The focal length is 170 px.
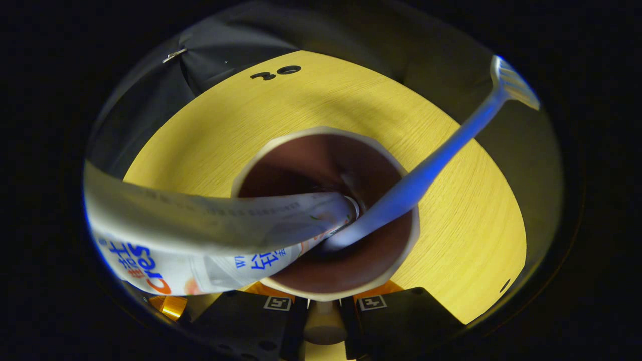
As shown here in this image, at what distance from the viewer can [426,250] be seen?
148 millimetres

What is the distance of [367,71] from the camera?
255 millimetres

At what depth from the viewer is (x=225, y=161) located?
0.711 ft

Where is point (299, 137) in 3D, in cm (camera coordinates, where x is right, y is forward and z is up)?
(-1.2, 8.6, 3.0)

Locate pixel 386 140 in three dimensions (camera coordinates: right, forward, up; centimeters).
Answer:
(9.0, 20.0, 6.9)

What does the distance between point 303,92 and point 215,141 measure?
18.5 cm

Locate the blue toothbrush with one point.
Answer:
(431, 165)

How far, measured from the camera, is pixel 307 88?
24.8cm

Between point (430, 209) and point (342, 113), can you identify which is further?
point (342, 113)

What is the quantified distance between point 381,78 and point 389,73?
0.080ft

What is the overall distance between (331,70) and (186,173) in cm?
37.1

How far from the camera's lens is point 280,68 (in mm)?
294

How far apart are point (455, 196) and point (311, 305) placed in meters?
0.220

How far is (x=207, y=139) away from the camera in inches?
9.37

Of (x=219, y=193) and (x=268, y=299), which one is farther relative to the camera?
(x=219, y=193)

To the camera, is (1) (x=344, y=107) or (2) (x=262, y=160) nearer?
(2) (x=262, y=160)

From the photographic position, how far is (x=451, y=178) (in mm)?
171

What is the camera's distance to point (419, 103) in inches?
8.56
